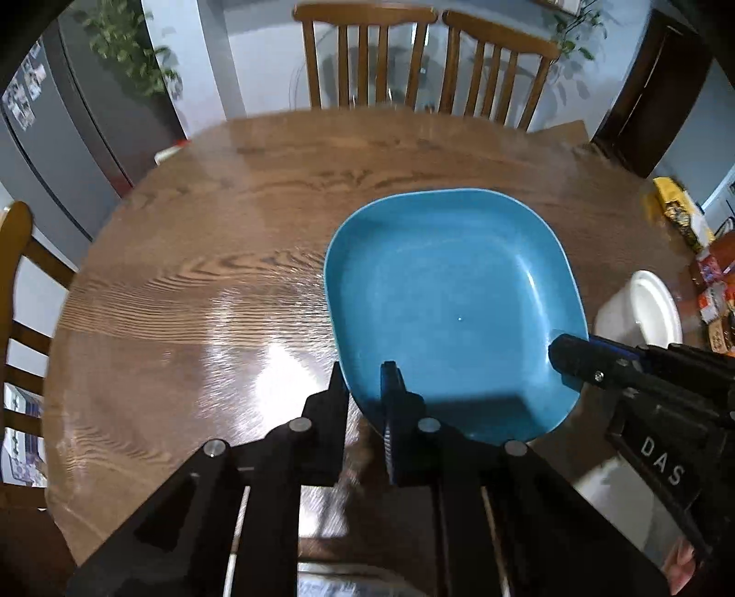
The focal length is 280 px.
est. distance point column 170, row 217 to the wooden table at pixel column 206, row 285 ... 11.3 cm
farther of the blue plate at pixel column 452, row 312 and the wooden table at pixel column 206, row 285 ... the wooden table
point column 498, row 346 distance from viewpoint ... 13.6 cm
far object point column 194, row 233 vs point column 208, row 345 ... point column 194, row 233
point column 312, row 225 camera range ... 22.8 cm
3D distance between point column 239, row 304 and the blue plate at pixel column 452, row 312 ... 15.1 cm
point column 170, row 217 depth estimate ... 23.4 cm
